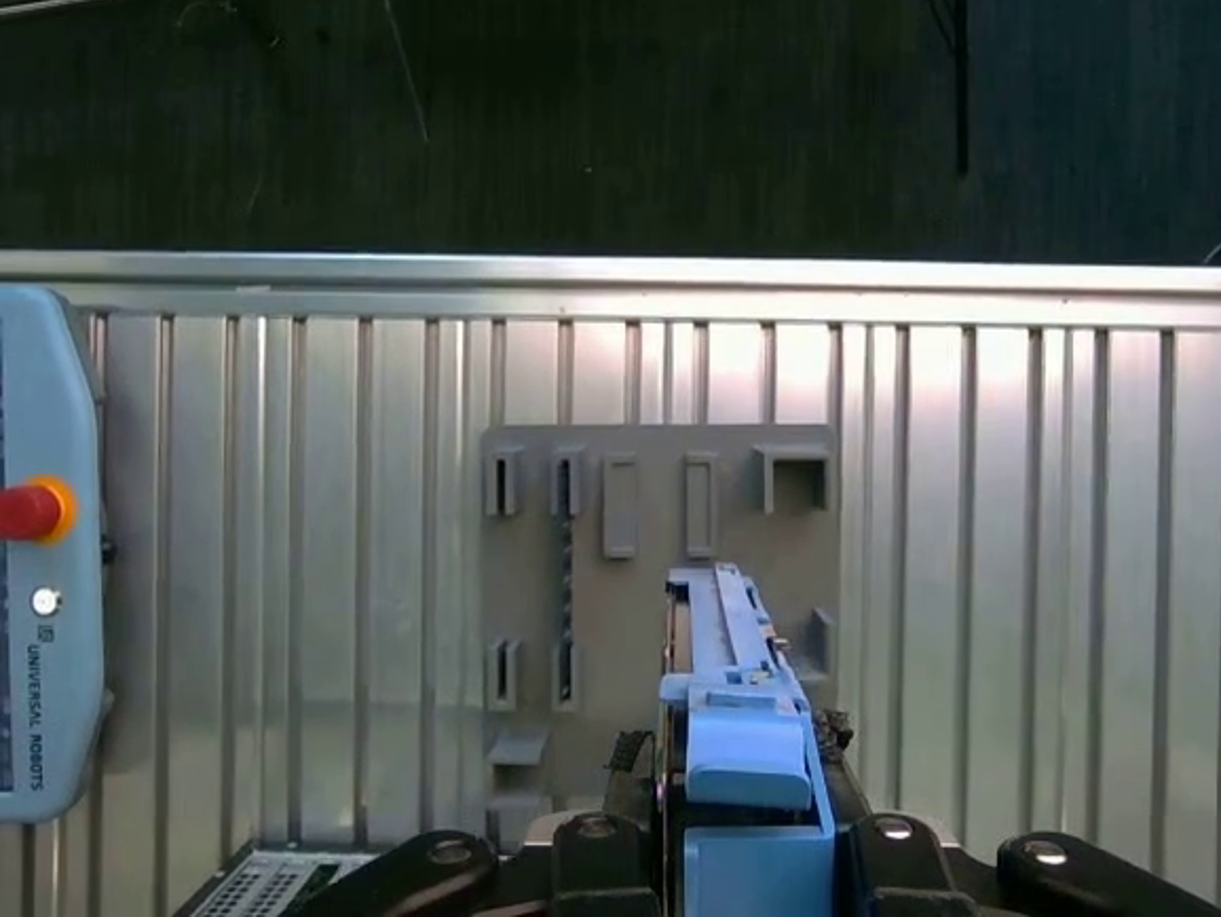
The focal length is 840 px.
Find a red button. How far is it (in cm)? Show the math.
Position in the image: (30, 506)
Edges: (31, 484), (31, 539)
Size in pixels = 539 - 484 = 55 px
Physical size ≈ 2.9 cm
Distance from the camera = focal length * physical size / size in pixels = 840 * 2.9 / 55 = 44.3 cm
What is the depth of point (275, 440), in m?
0.493
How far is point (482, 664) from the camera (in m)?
0.491
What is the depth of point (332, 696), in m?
0.494
